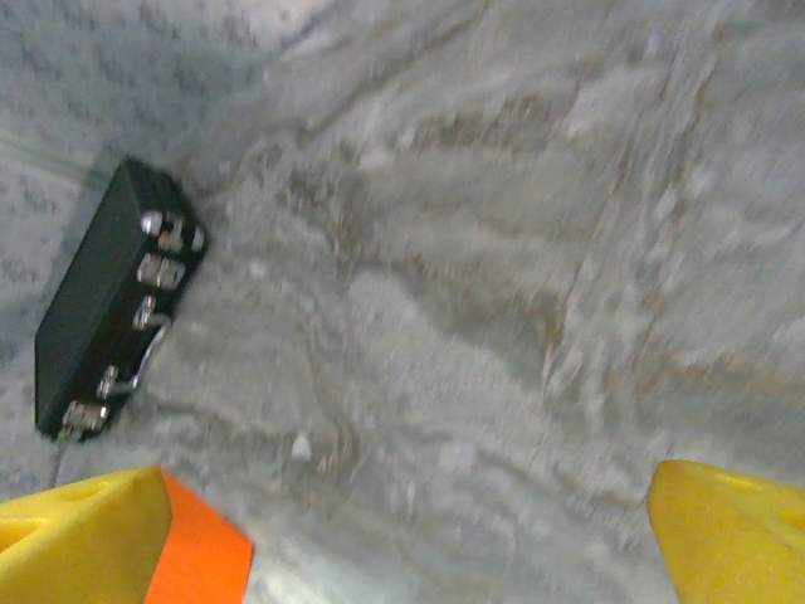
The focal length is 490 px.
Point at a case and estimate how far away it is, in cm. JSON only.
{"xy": [107, 313], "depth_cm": 49.9}
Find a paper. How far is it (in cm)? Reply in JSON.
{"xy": [195, 559], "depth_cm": 39.9}
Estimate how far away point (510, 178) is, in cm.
28.8
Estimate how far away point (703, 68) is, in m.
0.230
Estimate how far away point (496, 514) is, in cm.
24.1
